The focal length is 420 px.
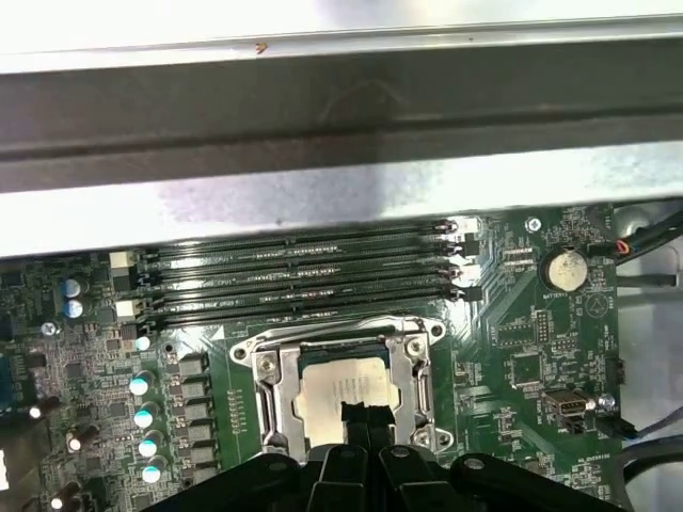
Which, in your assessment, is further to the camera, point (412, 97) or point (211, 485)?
point (211, 485)

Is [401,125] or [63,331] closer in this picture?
[401,125]

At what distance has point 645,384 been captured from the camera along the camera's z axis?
237mm

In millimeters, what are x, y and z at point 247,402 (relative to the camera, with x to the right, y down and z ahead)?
(-45, 68, 202)

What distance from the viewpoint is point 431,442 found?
208 millimetres

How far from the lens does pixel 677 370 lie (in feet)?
0.78

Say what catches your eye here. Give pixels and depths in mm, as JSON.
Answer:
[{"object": "cpu", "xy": [336, 389], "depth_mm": 197}]

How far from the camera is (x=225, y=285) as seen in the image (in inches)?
7.71

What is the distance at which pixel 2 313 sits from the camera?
18.7 centimetres

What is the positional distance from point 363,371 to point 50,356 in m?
0.14

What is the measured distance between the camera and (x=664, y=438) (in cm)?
23.4

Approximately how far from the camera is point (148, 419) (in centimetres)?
19.0

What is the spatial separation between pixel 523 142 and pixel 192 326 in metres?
0.18

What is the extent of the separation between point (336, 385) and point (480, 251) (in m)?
0.10

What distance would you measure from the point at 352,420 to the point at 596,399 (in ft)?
0.49

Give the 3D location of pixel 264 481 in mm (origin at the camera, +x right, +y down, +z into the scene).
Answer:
(-18, 52, 98)

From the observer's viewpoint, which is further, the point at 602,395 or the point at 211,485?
the point at 602,395

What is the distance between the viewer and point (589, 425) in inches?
8.68
